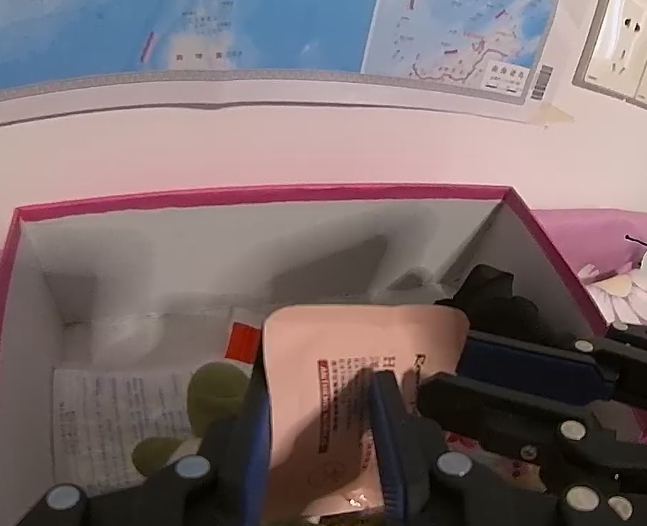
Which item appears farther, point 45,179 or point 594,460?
point 45,179

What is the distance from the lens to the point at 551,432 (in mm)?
97

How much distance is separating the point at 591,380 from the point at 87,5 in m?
0.250

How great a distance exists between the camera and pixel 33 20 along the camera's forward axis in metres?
0.143

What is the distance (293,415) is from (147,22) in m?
0.179

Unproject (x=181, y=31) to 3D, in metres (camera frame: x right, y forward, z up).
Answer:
(-0.067, 0.177, 0.110)

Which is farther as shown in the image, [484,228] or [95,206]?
[484,228]

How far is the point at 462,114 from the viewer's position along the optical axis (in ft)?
0.870

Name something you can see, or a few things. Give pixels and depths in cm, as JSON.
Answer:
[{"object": "flat pink pouch", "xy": [340, 343], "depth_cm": 12.2}, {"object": "black cloth", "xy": [495, 293], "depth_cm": 22.1}, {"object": "open pink-rimmed box", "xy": [256, 192], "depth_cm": 20.3}, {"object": "printed leaflet", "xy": [95, 420], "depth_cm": 17.9}]

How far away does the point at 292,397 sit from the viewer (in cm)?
11.1

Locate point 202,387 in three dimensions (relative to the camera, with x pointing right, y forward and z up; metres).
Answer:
(-0.044, 0.150, -0.045)

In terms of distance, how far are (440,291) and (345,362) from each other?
0.206 meters

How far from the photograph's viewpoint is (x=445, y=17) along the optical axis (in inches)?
8.34

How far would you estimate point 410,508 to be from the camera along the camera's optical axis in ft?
0.224

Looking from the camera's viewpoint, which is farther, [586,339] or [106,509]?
[586,339]

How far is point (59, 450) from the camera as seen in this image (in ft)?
0.541

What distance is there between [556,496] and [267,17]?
21.7 cm

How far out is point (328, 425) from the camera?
0.114m
